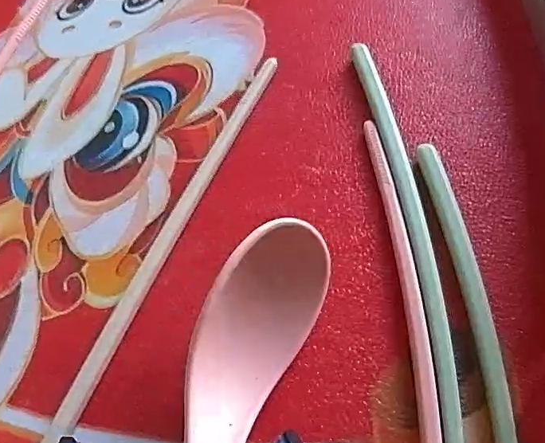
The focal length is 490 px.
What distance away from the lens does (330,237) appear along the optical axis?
6.42 inches

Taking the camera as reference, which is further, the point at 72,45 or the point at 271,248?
the point at 72,45

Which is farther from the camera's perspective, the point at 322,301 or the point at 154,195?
the point at 154,195

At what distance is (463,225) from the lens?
0.489ft

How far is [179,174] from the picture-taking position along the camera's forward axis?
189mm

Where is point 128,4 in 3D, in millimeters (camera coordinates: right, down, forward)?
(-75, -130, 261)

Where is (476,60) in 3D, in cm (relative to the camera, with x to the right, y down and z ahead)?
(8.7, -7.1, 18.9)

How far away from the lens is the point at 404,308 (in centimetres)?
14.5

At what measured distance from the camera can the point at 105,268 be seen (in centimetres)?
17.5

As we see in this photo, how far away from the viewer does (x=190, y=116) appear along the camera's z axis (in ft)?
0.67

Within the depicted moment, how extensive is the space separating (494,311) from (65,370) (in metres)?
0.15

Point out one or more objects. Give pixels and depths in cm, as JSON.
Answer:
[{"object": "pink spoon", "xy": [231, 362], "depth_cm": 13.2}, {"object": "beige chopstick", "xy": [166, 240], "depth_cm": 17.5}]

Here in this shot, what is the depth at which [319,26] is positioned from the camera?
0.705 feet

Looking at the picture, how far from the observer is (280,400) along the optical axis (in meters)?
0.14

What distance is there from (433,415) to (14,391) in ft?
0.48

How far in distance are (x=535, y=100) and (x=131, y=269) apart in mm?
172

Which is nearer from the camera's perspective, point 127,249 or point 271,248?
point 271,248

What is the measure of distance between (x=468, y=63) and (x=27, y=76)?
0.23 meters
